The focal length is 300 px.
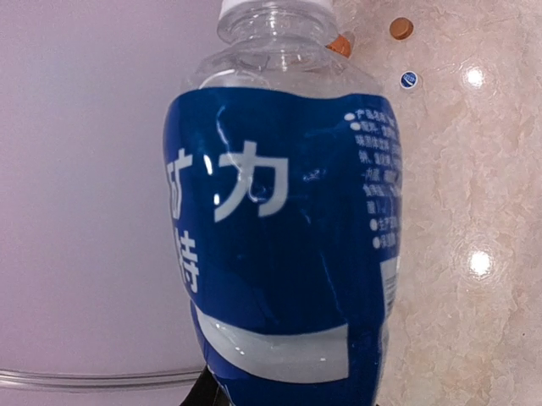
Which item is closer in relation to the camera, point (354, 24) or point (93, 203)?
point (354, 24)

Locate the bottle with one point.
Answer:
(279, 255)

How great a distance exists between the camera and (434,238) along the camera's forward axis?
33.1 cm

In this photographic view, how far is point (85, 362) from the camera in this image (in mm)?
509

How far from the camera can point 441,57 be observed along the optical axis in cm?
34.1

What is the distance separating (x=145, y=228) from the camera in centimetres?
60.9

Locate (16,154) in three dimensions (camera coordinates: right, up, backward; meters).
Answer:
(-0.504, 0.097, -0.433)

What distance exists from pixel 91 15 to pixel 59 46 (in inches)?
4.17

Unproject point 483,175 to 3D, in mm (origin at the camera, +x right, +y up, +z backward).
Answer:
(247, 33, -289)

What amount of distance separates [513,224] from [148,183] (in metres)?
0.647

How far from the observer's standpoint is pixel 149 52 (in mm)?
595

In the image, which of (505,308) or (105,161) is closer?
(505,308)

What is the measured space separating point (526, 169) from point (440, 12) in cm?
27.2

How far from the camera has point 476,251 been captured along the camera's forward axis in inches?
11.21

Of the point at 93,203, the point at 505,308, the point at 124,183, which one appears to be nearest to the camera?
the point at 505,308

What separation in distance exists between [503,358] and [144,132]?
0.731 m

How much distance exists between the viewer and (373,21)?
1.467 feet

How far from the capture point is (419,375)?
30.6cm
